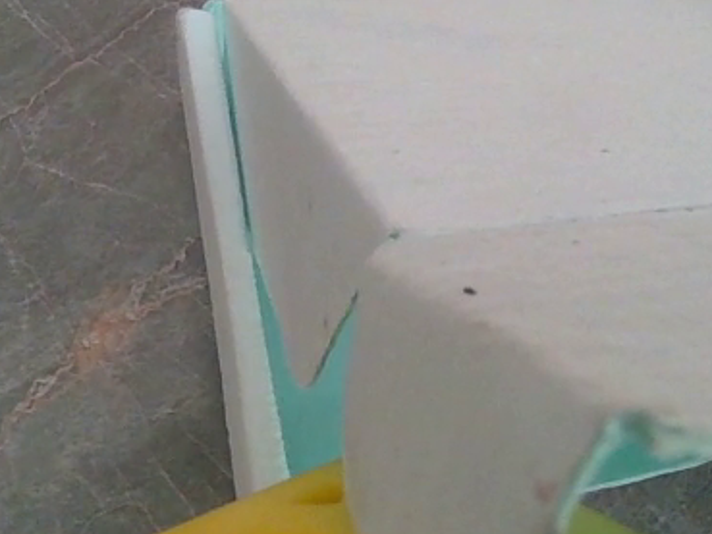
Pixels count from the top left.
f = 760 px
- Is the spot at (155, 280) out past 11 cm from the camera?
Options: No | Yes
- Yes
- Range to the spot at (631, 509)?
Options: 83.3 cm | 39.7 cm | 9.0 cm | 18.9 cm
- 18.9 cm
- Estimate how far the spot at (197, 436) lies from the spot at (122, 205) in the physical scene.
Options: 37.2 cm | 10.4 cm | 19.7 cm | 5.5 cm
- 5.5 cm
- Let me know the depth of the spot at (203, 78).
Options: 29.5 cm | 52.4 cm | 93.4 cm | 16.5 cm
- 16.5 cm
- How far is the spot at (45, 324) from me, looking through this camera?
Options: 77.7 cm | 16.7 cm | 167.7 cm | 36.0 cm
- 16.7 cm
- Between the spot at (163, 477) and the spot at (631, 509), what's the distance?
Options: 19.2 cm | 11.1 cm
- 11.1 cm
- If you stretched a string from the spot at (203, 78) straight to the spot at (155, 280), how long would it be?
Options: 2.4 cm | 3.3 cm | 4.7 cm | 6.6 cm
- 4.7 cm
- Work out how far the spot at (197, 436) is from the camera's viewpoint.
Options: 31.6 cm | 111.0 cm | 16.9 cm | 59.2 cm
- 16.9 cm
